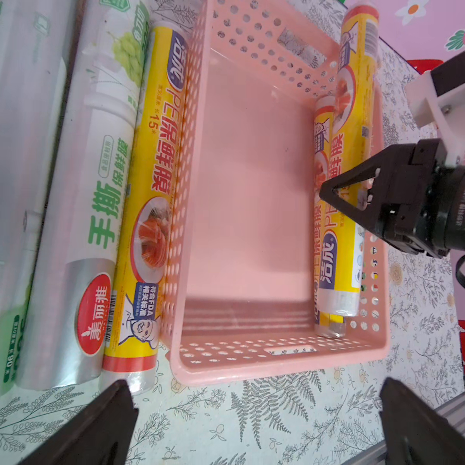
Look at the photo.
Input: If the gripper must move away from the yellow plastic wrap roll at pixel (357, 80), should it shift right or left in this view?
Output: Left.
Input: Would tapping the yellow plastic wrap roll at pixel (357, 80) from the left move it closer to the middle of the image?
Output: No.
